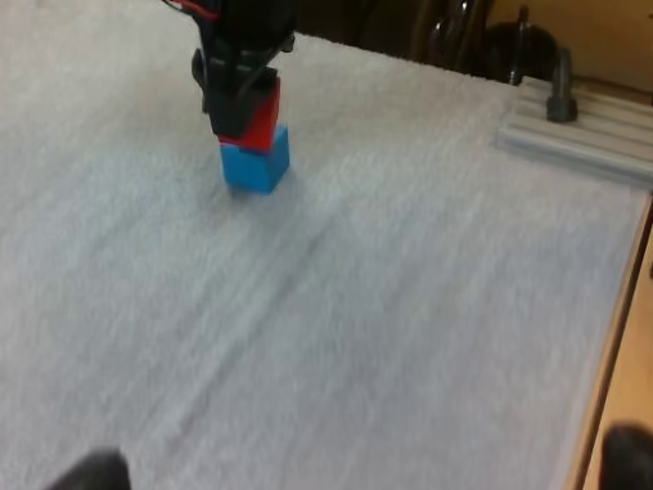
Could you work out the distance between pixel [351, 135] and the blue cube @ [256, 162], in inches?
3.5 in.
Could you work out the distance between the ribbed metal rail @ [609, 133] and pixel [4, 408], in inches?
18.5 in.
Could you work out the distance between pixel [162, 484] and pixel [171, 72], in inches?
15.1 in.
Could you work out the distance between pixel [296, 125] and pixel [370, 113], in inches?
2.4 in.
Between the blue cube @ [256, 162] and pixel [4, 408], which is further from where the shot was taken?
The blue cube @ [256, 162].
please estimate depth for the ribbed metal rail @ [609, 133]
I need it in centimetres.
60.1 cm.
